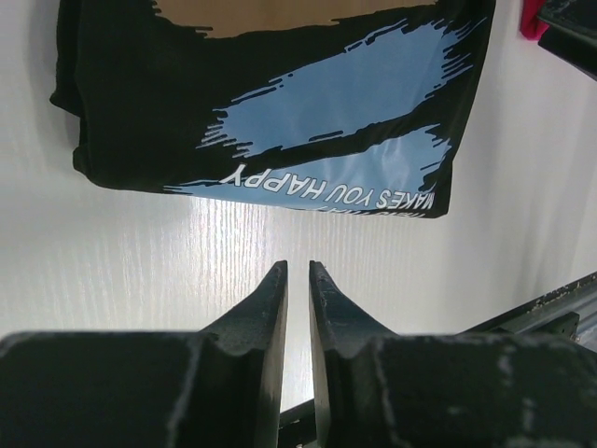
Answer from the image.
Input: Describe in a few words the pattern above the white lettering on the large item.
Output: brown and blue brush-stroke bands on black
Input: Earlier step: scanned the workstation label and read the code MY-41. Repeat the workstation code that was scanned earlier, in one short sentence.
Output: The workstation code scanned earlier was MY-41.
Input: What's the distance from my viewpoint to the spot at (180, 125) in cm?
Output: 13.9 cm
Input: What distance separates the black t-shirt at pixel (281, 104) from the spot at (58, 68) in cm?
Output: 8.5 cm
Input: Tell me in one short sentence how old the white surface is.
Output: I can't tell the age of the white surface from this photo.
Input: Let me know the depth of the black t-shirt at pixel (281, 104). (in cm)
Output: 16.3 cm
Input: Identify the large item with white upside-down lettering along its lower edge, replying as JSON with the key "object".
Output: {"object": "folded t-shirt"}
